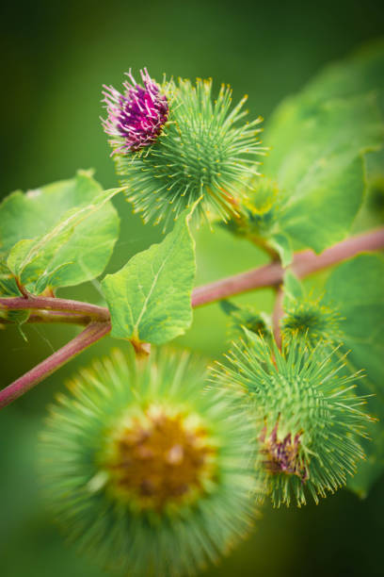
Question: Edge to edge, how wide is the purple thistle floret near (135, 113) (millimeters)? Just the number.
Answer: 14

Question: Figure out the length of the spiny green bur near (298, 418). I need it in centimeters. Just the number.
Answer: 2.9

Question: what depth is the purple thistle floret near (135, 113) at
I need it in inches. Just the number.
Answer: 4.8

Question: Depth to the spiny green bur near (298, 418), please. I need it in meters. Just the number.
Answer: 0.119

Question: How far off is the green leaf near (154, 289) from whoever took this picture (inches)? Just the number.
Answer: 4.8

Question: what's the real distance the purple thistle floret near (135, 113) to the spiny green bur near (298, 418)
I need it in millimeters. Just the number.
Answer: 55

